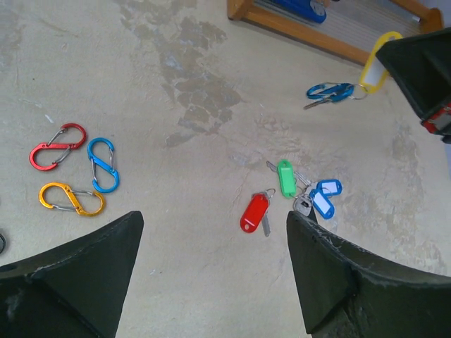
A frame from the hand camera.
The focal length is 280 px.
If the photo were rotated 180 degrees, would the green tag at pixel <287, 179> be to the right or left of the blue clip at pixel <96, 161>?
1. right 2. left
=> 2
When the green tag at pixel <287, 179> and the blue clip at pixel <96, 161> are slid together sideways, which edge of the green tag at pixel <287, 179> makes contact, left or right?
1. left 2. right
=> 1
